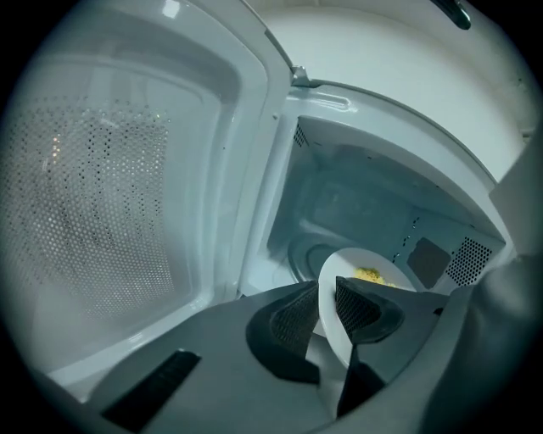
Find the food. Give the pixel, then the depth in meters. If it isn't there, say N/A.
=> 369,274, 0.125 m
